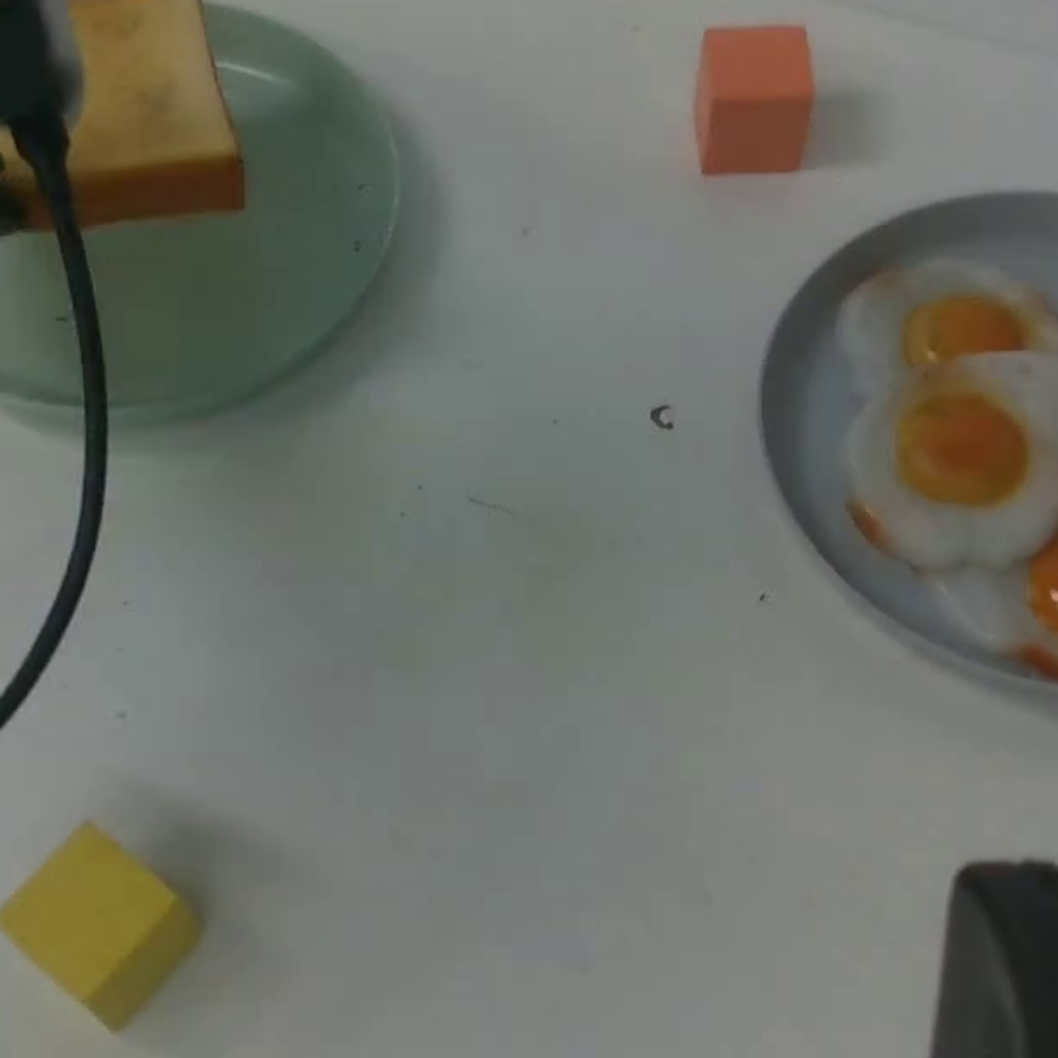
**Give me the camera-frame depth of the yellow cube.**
I'd estimate 41 centimetres.

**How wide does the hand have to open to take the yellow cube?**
5 centimetres, roughly.

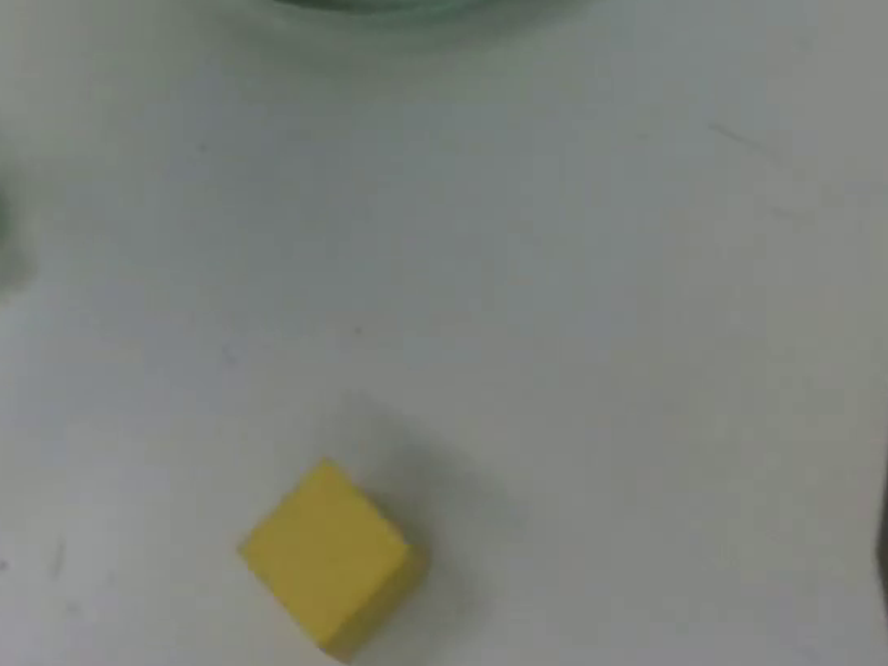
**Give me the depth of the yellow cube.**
I'd estimate 39 centimetres.

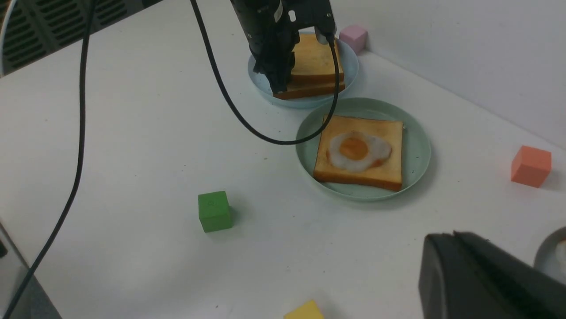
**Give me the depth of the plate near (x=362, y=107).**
I'd estimate 62 centimetres.

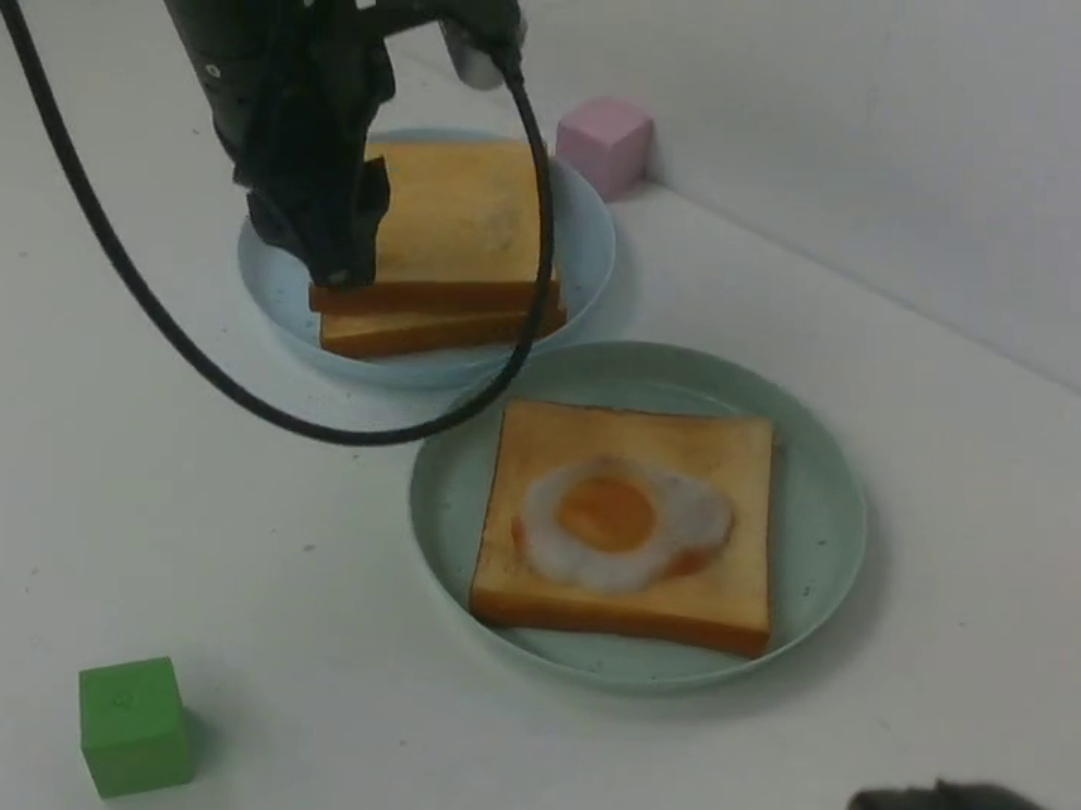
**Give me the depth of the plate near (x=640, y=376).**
I'd estimate 62 centimetres.

